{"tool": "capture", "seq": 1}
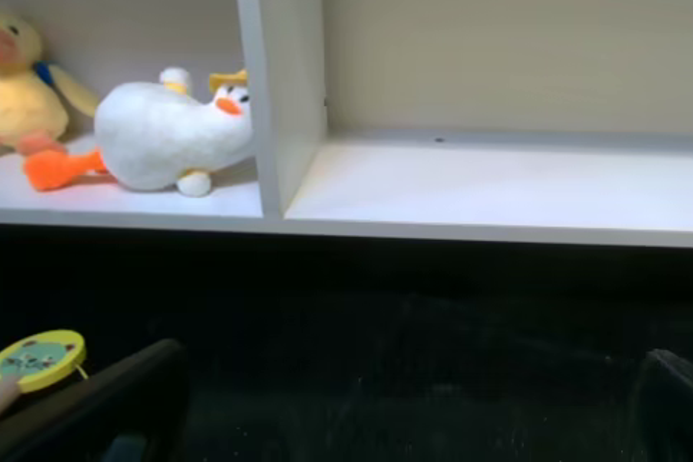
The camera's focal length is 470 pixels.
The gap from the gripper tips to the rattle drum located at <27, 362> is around 311 millimetres.
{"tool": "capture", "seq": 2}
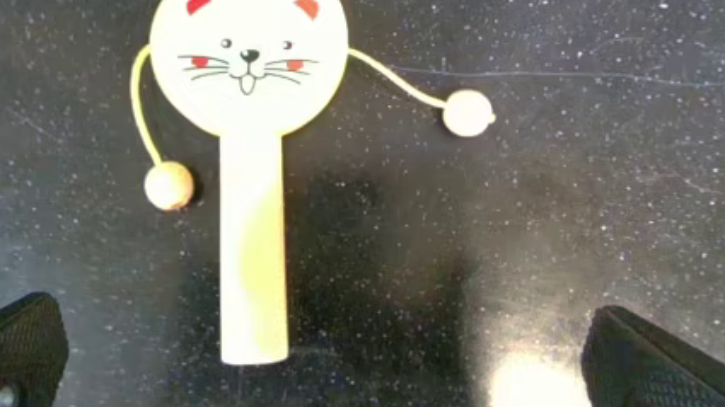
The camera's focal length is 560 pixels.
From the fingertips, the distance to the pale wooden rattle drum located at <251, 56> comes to 63 millimetres.
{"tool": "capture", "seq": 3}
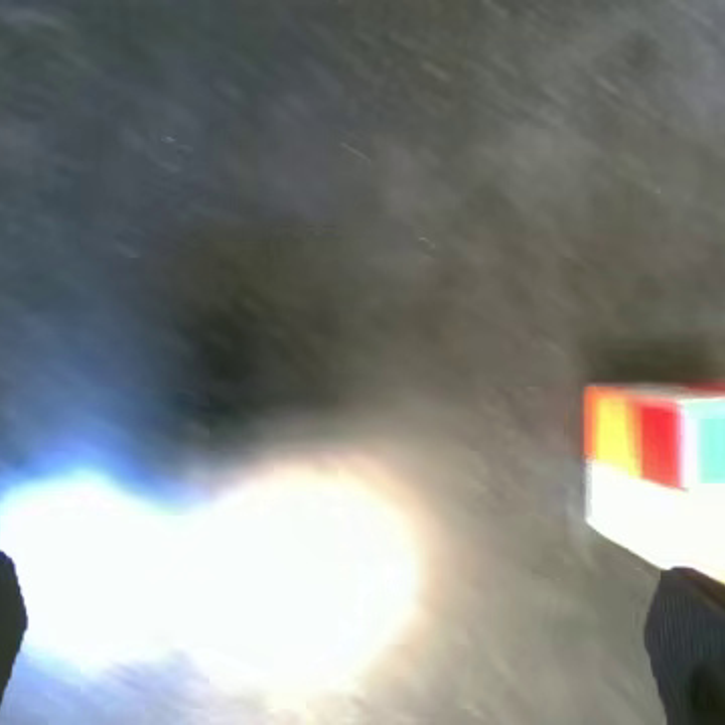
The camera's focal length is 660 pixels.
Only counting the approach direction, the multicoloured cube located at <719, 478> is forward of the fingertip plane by 74 millimetres.
